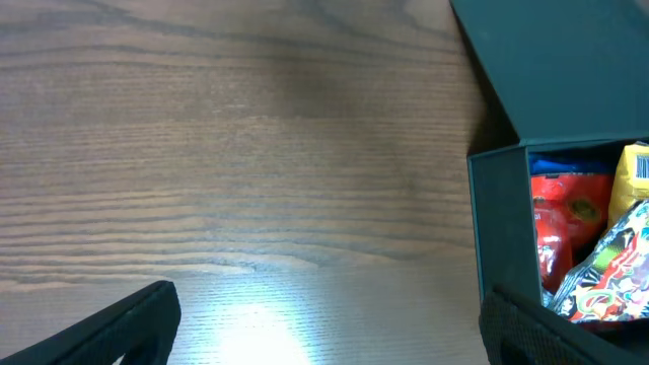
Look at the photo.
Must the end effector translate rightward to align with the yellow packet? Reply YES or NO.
YES.

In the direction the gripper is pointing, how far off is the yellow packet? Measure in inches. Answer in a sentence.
In the gripper's forward direction, the gap from the tips to the yellow packet measures 6.7 inches.

